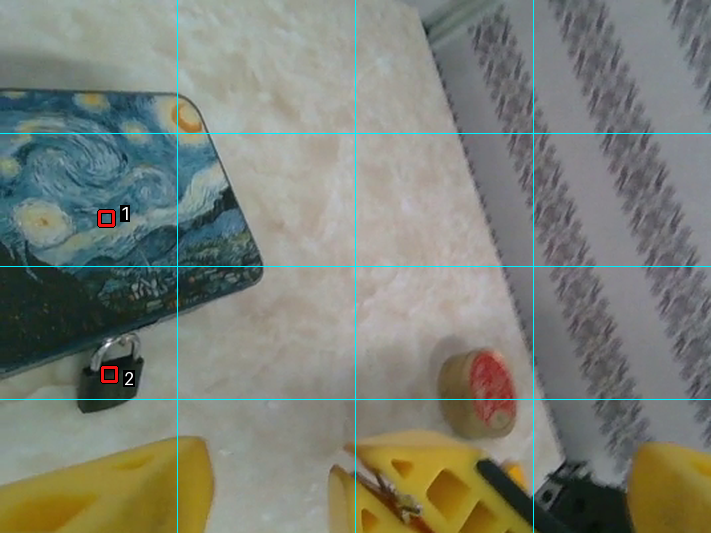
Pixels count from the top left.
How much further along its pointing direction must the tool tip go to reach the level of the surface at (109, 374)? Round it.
0.16 m
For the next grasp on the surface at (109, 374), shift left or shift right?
left
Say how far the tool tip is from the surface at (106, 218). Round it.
0.24 m
